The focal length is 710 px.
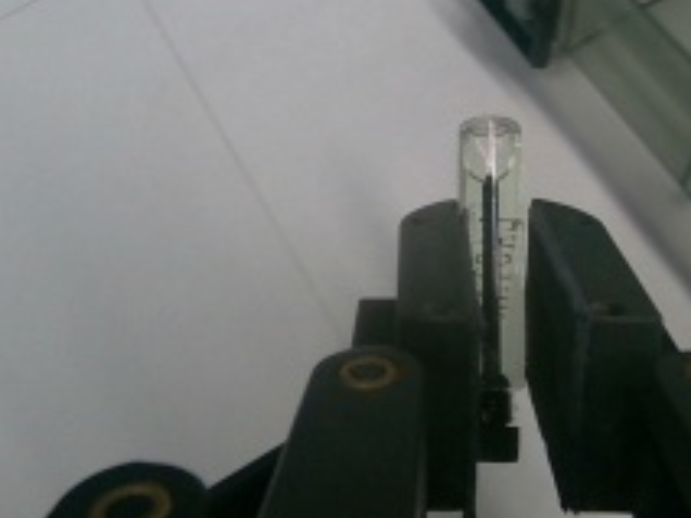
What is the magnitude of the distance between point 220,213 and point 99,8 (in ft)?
0.252

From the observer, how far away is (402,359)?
7.3cm

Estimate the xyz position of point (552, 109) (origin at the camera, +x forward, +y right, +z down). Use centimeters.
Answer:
(16.7, 5.1, -3.7)

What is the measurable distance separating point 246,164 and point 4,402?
77 mm

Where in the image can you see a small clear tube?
(490, 164)

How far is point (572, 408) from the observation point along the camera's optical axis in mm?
75

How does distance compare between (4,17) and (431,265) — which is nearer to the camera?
(431,265)

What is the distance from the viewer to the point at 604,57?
0.483 feet

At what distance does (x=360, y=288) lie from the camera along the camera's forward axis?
0.536 ft

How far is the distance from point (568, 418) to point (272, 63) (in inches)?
5.47

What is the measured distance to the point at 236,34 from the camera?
7.61 inches

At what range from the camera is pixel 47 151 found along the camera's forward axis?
7.59 inches

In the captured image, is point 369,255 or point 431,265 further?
point 369,255

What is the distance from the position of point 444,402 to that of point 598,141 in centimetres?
10.8

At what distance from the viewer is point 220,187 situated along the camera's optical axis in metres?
0.179

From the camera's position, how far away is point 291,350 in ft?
0.532

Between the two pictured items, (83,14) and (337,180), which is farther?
(83,14)

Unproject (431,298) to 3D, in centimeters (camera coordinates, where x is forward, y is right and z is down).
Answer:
(7.9, 1.0, 0.4)
